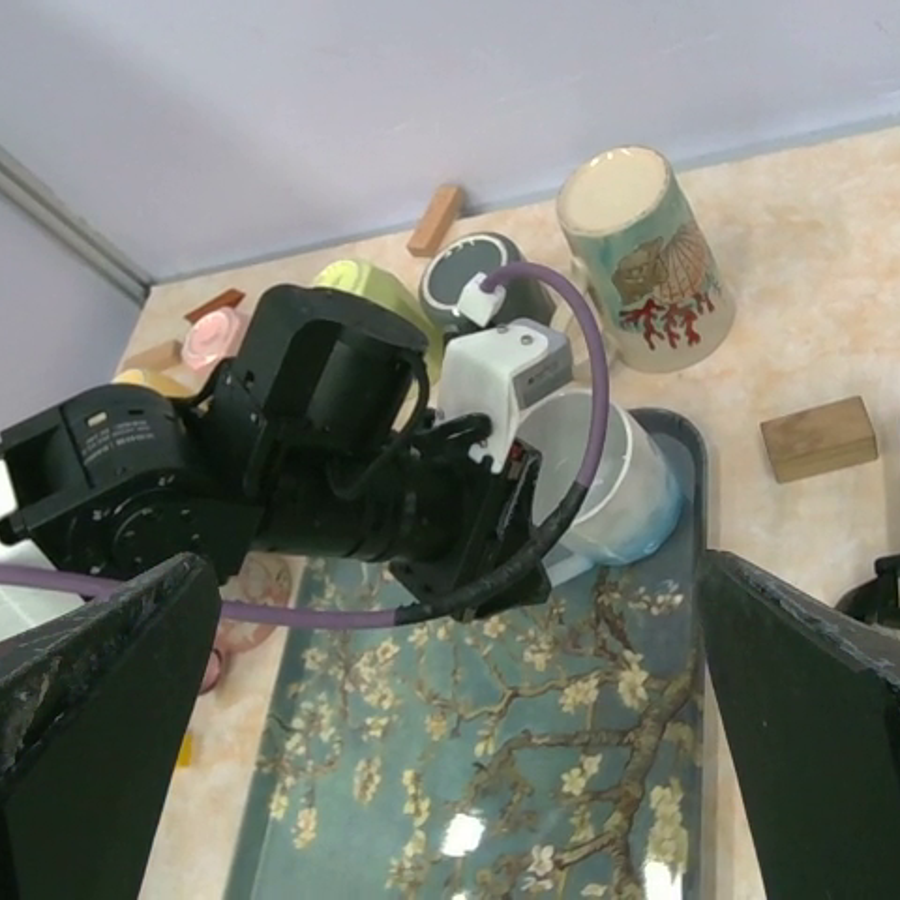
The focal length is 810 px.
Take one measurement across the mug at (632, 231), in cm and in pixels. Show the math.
Real size ≈ 15.8 cm
Edge pixels: (599, 154), (689, 364)
Size in the image = √((689 − 599)² + (364 − 154)²) = 228 px
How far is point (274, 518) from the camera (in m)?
0.344
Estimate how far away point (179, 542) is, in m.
0.314
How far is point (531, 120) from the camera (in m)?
0.705
